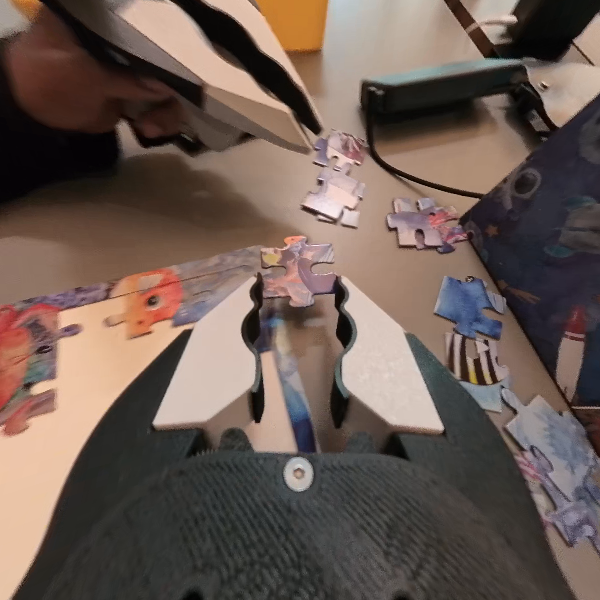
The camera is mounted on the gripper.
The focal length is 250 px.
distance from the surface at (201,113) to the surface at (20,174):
0.157 m
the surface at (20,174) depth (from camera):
0.190 m
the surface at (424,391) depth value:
0.071 m
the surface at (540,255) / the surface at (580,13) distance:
0.325 m
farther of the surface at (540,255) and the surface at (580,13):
the surface at (580,13)
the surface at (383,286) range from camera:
0.191 m
